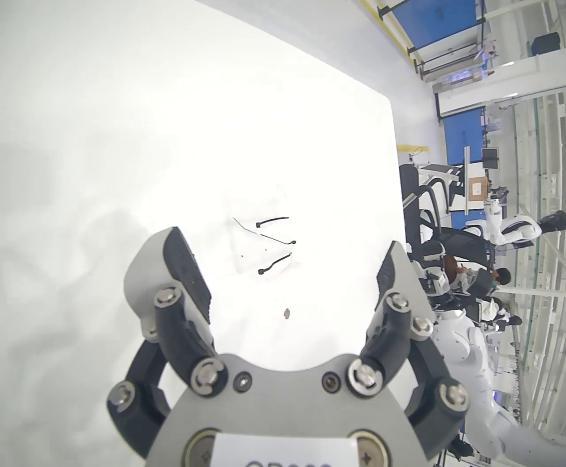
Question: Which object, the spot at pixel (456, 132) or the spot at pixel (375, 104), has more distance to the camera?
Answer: The spot at pixel (456, 132)

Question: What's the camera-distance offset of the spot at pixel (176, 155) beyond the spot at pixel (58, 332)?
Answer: 5.6cm

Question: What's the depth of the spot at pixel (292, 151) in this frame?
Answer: 28.8cm

